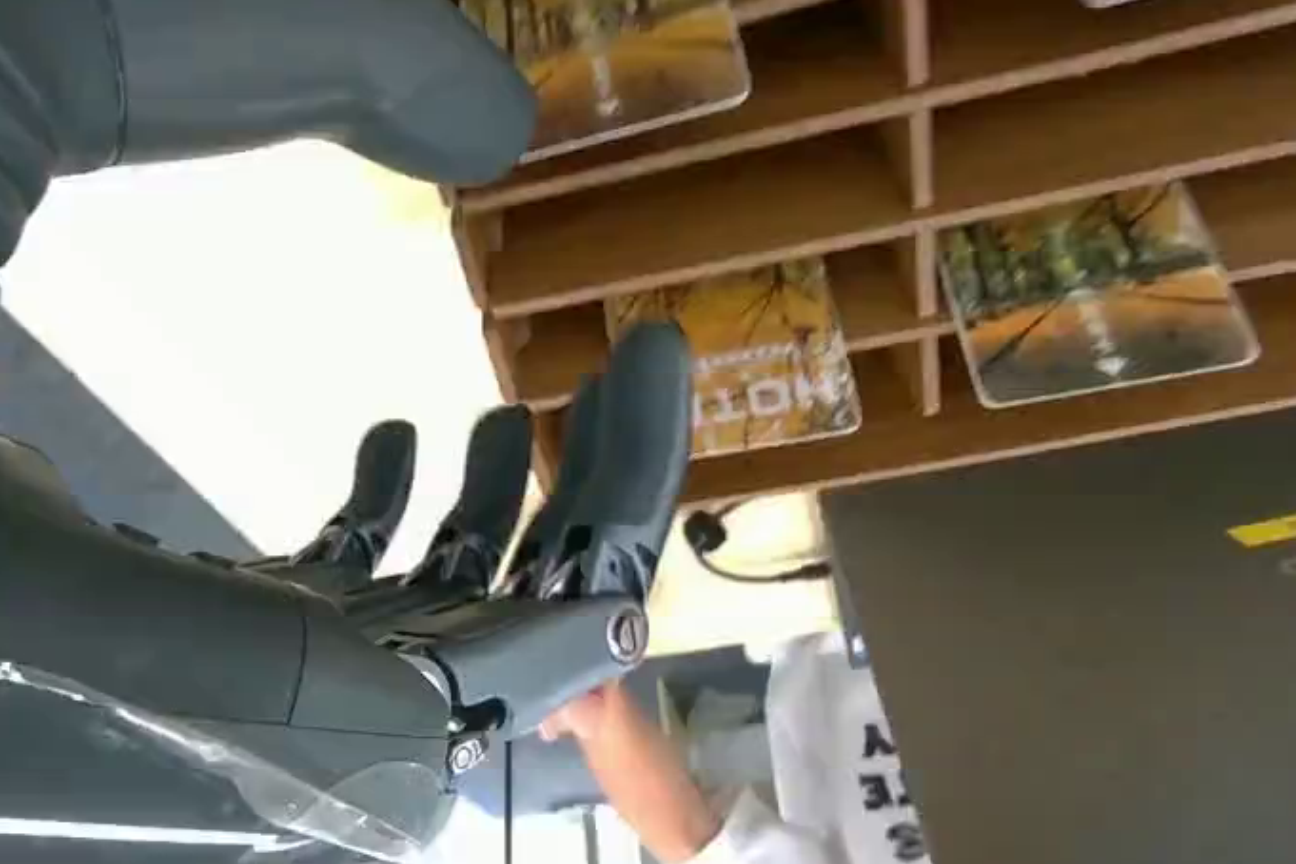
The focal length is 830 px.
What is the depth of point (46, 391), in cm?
150.2
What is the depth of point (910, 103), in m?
0.16
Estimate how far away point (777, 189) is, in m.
0.19
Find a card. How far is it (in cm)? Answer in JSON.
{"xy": [1089, 290], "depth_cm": 17.6}
